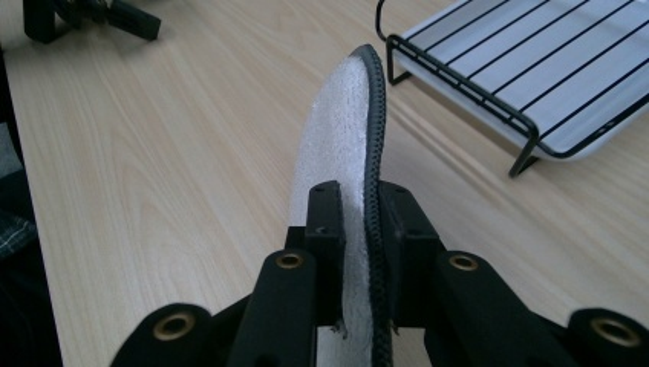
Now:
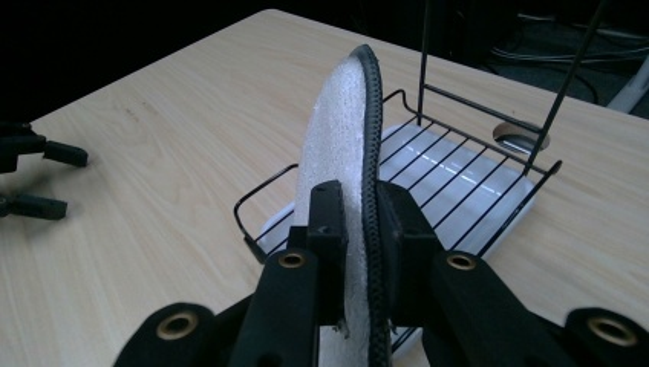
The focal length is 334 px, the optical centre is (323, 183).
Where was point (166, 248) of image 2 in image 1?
[274, 68]
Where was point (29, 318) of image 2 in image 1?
[140, 121]
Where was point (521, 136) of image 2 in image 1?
out of view
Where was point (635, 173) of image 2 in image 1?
out of view
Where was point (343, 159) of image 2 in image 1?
moved
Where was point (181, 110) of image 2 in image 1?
out of view
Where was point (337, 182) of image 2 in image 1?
moved
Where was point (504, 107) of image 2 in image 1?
out of view
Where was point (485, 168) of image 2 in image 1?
out of view
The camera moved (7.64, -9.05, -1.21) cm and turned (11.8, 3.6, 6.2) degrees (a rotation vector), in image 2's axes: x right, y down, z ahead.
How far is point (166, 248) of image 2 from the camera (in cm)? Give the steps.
Match in image 1: (274, 68)
Lens distortion: small
Corrected for the turn = (274, 68) rotated by (-11.8, -3.6, -6.2) degrees = (247, 147)
Shift in y = 147 - 248 = -101 px
Pixels from centre = 147 - 183 = -36 px
Depth = (focal length * move down - pixels from centre * move ahead) / shift = (334 * (-9.05) - (-36) * (-1.21)) / (-101) = (-3022.7 - 43.56) / (-101) = -3066.26 / (-101) = 30.4 cm
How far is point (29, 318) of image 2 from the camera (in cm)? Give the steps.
Match in image 1: (140, 121)
Lens distortion: small
Corrected for the turn = (140, 121) rotated by (-11.8, -3.6, -6.2) degrees = (112, 211)
Shift in y = 211 - 318 = -107 px
Pixels from centre = 211 - 183 = 28 px
Depth = (focal length * move down - pixels from centre * move ahead) / shift = (334 * (-9.05) - 28 * (-1.21)) / (-107) = (-3022.7 - (-33.88)) / (-107) = -2988.82 / (-107) = 27.9 cm
